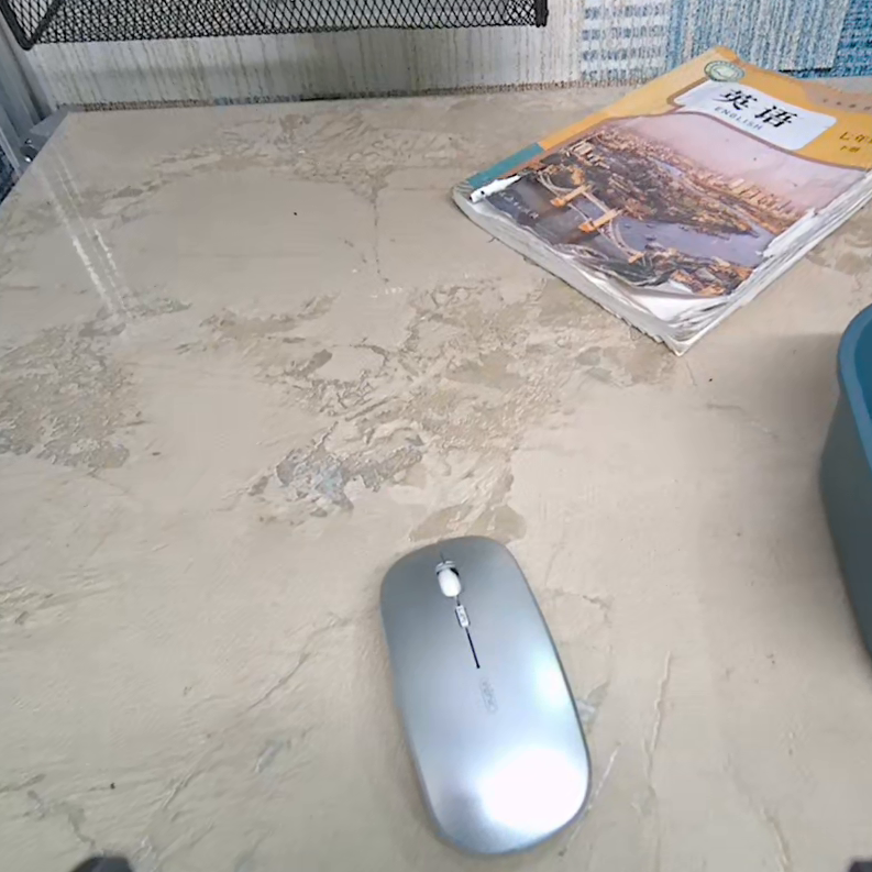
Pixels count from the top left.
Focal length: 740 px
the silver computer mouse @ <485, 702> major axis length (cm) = 10
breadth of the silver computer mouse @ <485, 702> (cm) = 5
